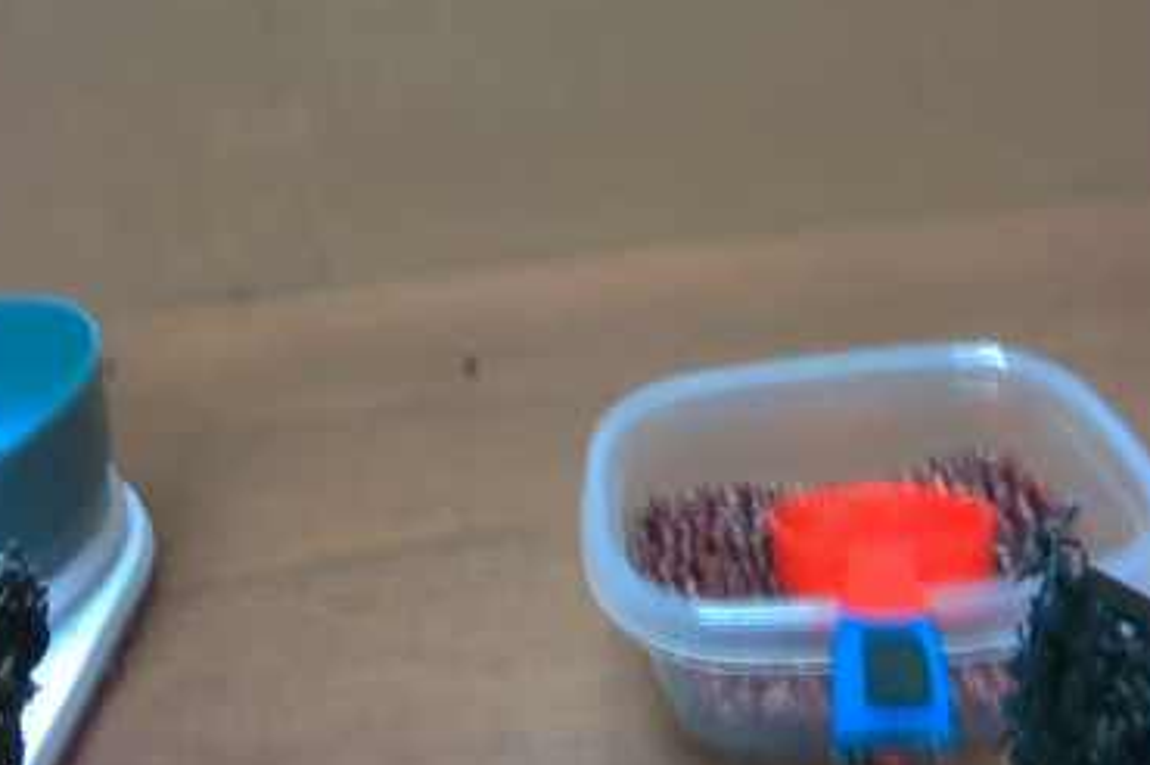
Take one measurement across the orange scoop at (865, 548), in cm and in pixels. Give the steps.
Real size ≈ 6.2 cm
Edge pixels: (775, 548), (993, 548)
Size in pixels = 993 - 775 = 218 px
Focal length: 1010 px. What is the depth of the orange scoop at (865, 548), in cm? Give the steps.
Distance from the camera = focal length * real size / size in pixels = 1010 * 6.2 / 218 = 28.7 cm
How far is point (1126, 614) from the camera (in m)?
0.081
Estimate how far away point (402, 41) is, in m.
0.589
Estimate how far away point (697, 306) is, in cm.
55.2
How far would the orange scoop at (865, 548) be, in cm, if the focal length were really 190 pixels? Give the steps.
Distance from the camera = focal length * real size / size in pixels = 190 * 6.2 / 218 = 5.4 cm
